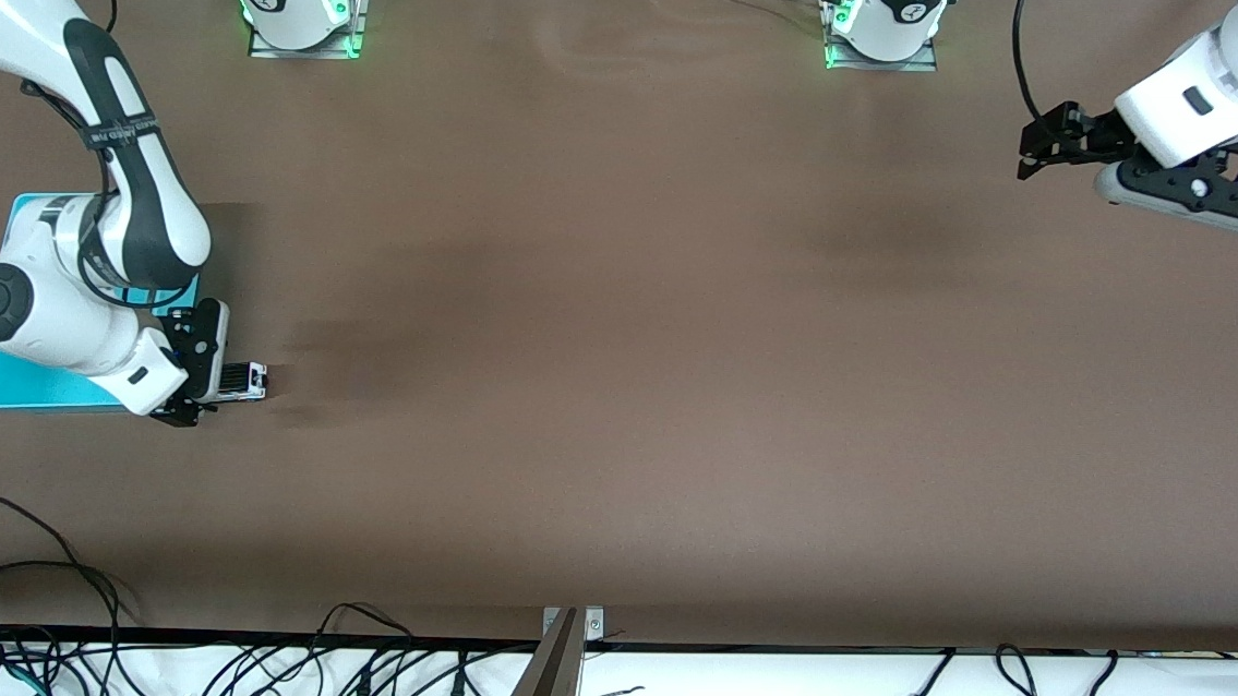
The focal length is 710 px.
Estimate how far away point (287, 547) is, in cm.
98.3
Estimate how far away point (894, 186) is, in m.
1.166
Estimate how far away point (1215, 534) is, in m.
1.003
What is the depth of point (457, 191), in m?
1.168
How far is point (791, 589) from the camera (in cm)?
97.1
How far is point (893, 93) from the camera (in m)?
1.223
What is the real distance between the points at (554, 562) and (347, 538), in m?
0.292
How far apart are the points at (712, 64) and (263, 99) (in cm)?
77.8
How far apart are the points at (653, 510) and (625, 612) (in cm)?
14.0
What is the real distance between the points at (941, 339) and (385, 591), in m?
0.892
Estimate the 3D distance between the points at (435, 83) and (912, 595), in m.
1.080
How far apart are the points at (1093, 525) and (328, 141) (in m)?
1.299
